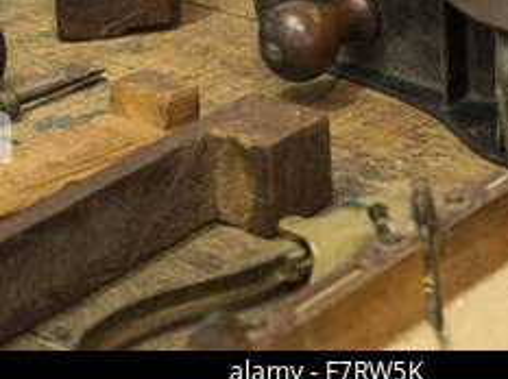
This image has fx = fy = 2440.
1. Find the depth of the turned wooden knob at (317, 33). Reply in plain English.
44.1 inches from the camera.
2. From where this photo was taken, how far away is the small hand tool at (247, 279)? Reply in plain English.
Looks like 38.4 inches.
